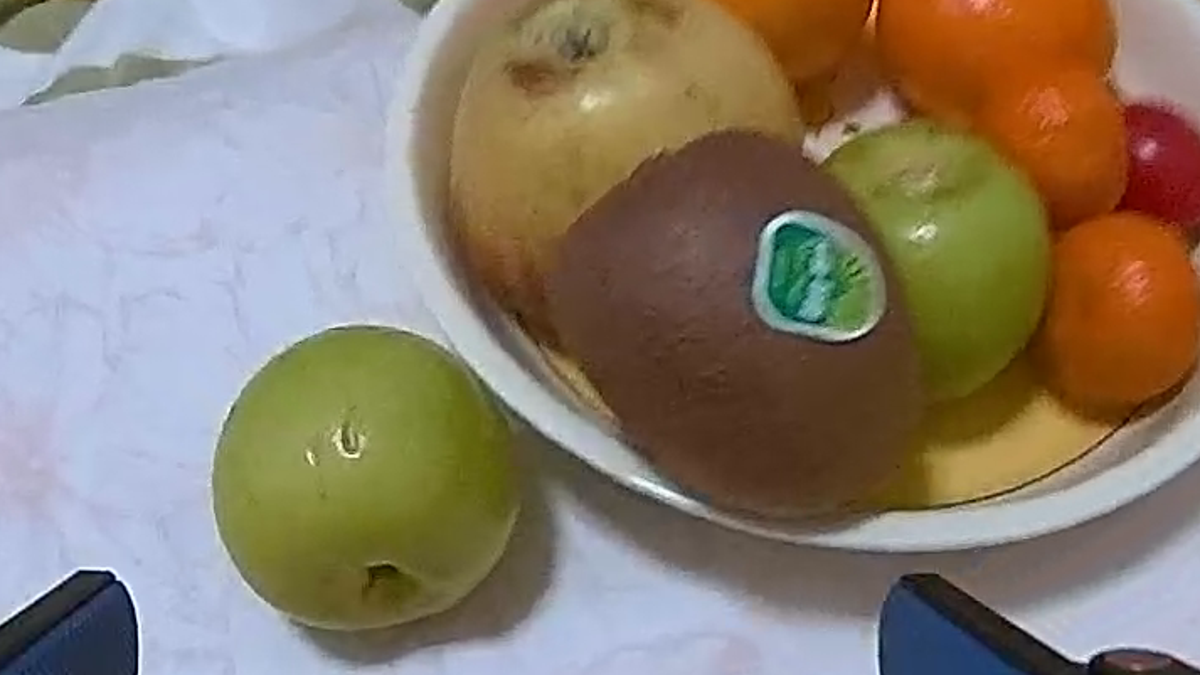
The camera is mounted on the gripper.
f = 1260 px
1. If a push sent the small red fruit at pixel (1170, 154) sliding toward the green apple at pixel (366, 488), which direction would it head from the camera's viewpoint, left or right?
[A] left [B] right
A
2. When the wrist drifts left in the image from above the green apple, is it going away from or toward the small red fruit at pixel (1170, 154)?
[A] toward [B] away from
B
